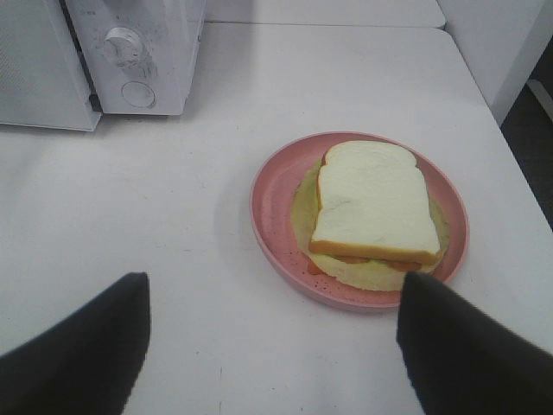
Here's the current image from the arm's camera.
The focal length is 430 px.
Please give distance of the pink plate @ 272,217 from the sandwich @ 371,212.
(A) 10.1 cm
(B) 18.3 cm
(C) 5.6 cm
A
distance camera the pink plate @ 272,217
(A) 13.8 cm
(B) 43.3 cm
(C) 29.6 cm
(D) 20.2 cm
B
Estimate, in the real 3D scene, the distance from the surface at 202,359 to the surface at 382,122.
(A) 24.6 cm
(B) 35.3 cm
B
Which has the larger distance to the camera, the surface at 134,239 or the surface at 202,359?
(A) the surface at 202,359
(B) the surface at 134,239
B
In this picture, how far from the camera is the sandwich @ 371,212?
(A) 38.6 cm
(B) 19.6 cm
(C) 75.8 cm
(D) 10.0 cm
A
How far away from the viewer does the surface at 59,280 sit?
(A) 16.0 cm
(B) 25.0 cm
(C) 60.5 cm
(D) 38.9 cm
D
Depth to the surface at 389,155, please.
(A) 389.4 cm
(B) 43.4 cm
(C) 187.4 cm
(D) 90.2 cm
B
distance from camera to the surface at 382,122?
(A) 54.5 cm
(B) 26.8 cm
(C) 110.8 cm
A
